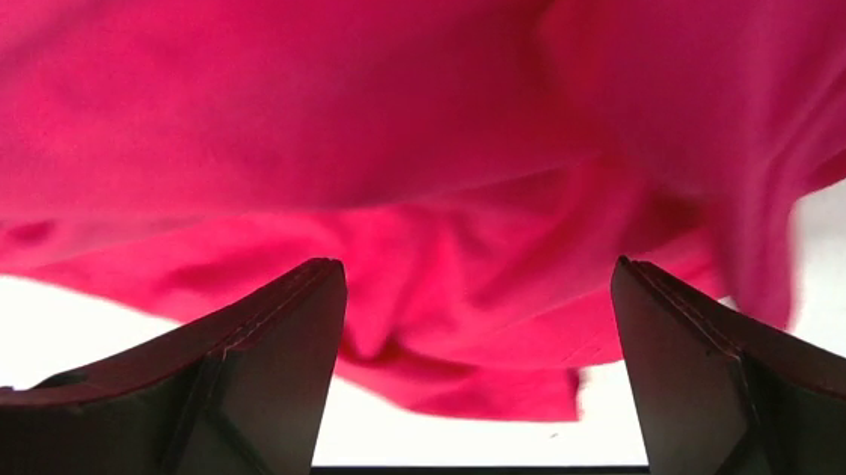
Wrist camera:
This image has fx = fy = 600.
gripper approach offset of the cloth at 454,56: 3.2 cm.
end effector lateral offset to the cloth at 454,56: Left by 0.3 cm.
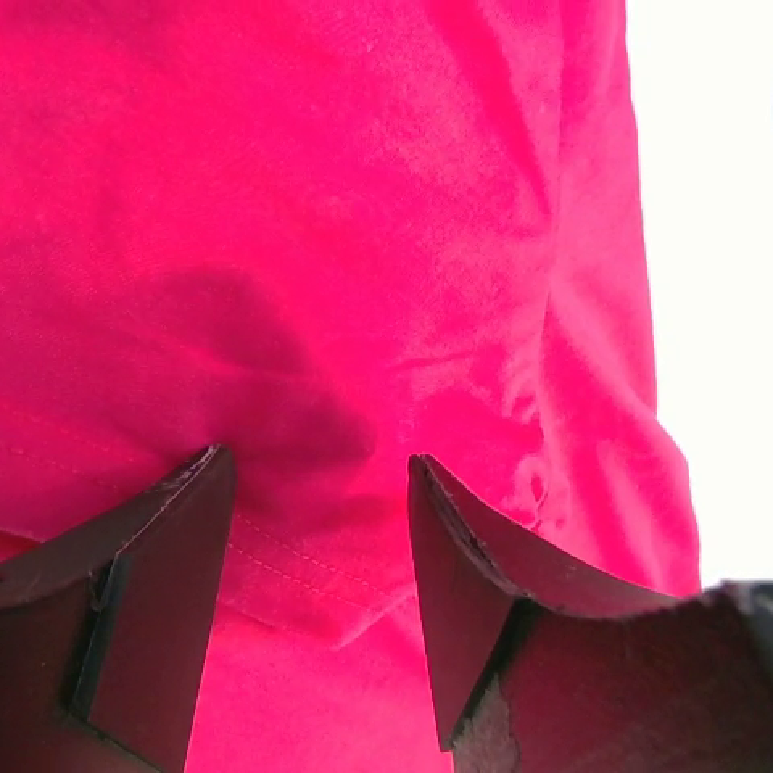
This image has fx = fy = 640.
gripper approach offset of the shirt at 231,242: 2.5 cm.
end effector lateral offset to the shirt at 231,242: Left by 1.7 cm.
